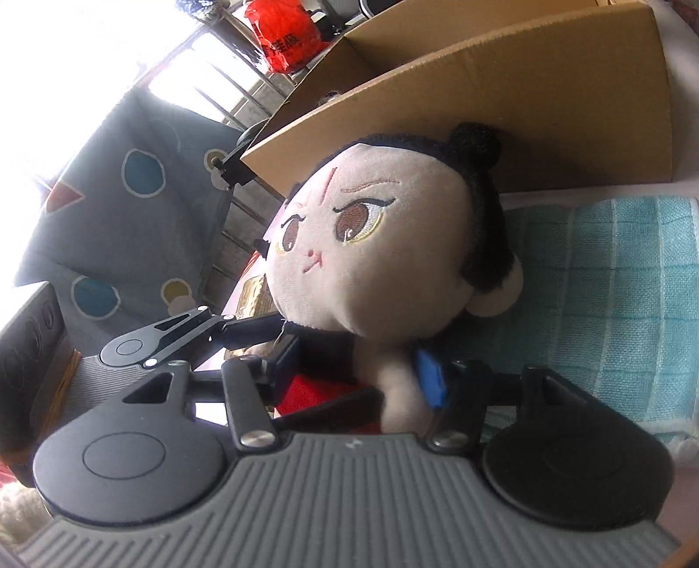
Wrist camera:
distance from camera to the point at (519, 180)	7.9 in.
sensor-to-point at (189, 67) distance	52.0 in.
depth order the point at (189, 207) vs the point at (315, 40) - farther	The point at (189, 207).
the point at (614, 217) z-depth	5.9 in.
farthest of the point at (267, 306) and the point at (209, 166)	The point at (209, 166).
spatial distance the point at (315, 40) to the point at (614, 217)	49.8 in.
